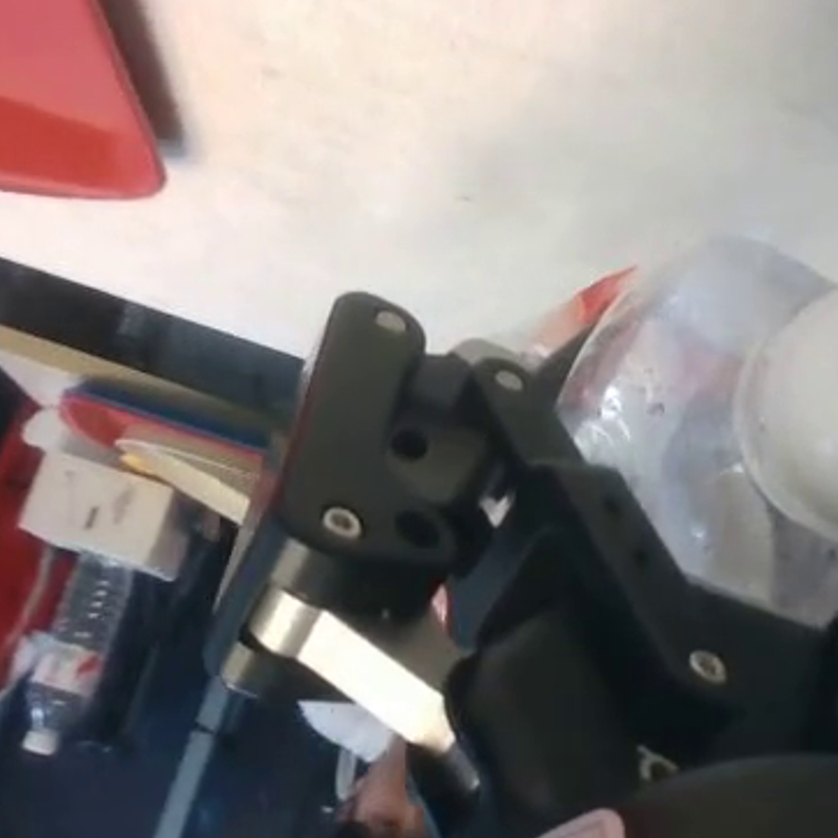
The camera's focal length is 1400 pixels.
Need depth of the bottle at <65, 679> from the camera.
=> It's 1.58 metres away.
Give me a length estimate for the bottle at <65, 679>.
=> I'd guess 0.22 metres.
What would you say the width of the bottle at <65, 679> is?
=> I'd put it at 0.07 metres.
